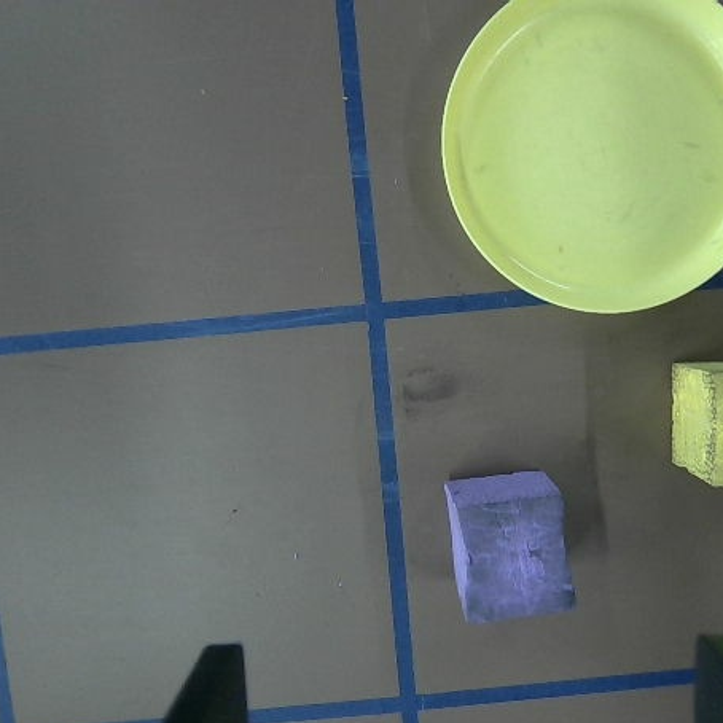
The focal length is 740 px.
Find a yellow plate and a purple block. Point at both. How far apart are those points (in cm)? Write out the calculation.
Yellow plate: pixel (613, 134), depth ≈ 41.4 cm
Purple block: pixel (507, 518), depth ≈ 37.8 cm
Difference in the image plane ≈ 21.9 cm
Depth difference = 41.4 − 37.8 = 3.6 cm
Distance = √(difference in the image plane² + depth difference²) = √(21.9² + 3.6²) = 22.2 cm
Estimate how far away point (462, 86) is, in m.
0.40
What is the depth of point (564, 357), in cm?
42.9
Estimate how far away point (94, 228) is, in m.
0.42
